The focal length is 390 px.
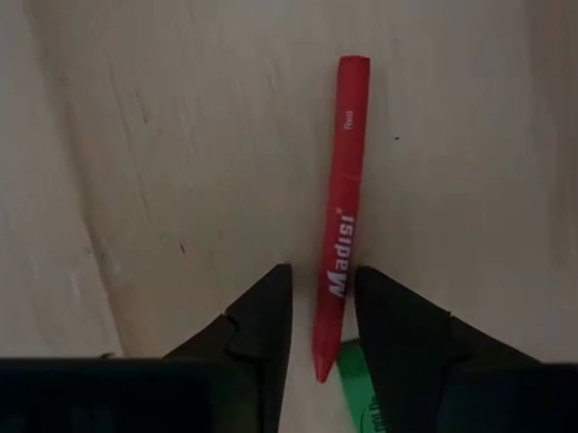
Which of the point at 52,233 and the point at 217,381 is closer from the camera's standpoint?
the point at 217,381

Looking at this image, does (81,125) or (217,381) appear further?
(81,125)

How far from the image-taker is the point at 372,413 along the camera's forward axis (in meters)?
0.116

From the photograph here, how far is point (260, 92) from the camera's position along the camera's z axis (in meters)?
0.103

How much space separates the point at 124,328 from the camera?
11.3 centimetres

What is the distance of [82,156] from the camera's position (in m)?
0.104

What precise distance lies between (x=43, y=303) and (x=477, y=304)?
126mm

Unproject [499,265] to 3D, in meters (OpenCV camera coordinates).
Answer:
(0.062, 0.014, 0.114)

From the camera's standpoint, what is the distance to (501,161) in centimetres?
10.9

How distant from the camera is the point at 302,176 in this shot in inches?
4.22

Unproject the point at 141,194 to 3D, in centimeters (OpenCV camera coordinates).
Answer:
(-4.0, -0.6, 10.6)

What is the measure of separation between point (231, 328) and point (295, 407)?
0.065m

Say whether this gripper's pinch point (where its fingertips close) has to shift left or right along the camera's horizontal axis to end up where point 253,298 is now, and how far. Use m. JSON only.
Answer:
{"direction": "left", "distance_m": 0.019}

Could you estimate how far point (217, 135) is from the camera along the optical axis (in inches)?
4.11

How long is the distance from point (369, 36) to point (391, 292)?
66 millimetres

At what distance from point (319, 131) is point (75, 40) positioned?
66 millimetres

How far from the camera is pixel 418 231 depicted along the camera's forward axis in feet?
0.365

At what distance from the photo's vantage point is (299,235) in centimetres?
11.0

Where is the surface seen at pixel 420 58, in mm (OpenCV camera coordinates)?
(35, -42, 103)

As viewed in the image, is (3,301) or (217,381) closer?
(217,381)

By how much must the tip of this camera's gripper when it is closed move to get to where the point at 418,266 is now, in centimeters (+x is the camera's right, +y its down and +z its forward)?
(2.6, -0.5, 0.4)

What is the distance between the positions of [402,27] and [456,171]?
4.1 cm

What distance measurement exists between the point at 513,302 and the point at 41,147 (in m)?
0.141

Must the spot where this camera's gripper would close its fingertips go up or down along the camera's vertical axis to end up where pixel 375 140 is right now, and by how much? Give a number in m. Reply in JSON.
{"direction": "up", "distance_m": 0.041}

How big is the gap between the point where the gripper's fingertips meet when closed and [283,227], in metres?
0.021
